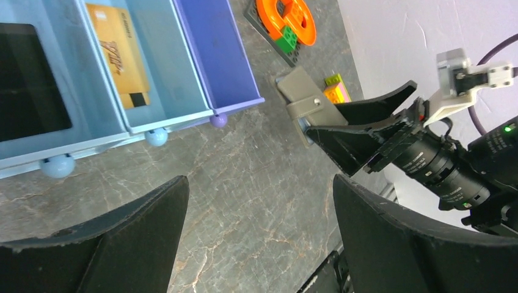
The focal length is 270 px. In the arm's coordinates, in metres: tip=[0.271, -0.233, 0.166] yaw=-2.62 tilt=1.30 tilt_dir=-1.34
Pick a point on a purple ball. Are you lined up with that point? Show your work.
Purple ball: at (222, 121)
Spot straight below the gripper: (148, 200)
Gap right in the image ≈ 0.054 m
Gap up in the image ≈ 0.083 m
Image right, in the arm's axes = (cos(yaw), sin(yaw)) = (cos(-2.62), sin(-2.62)) = (-0.867, -0.498)
Image up, in the arm's axes = (-sin(yaw), cos(yaw)) = (0.498, -0.867)
Move = gap right · image right + gap up · image up = 0.054 · (-0.867, -0.498) + 0.083 · (0.498, -0.867) = (-0.005, -0.099) m
Goal = tip + move = (0.271, -0.233) + (-0.005, -0.099) = (0.266, -0.332) m
Length of the move = √((-0.005)² + (-0.099)²) = 0.099 m
Lined up (within 0.02 m)? 0.099 ≥ 0.02, so no
